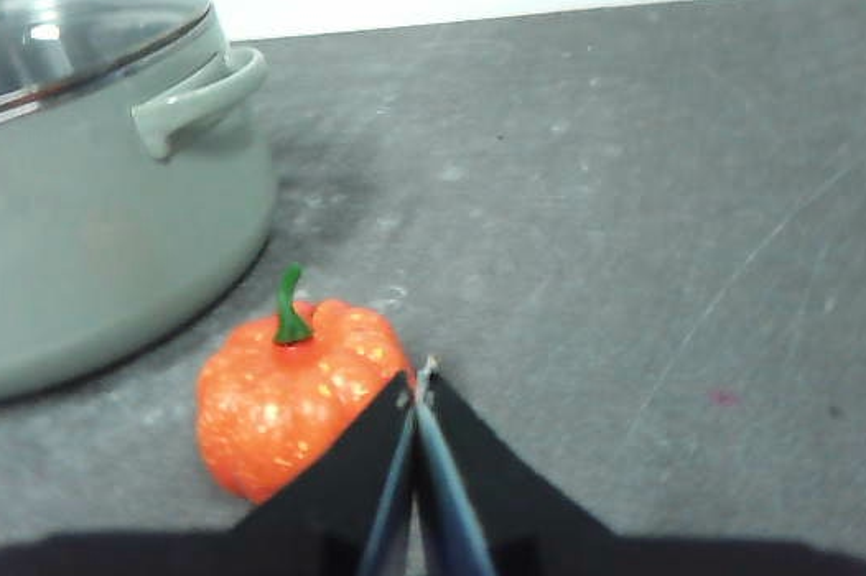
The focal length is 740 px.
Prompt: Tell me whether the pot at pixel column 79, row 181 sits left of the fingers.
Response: yes

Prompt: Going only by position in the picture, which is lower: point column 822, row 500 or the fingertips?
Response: point column 822, row 500

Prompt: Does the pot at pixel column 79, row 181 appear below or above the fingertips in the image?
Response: above

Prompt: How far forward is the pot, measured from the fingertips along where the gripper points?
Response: 0.178 m

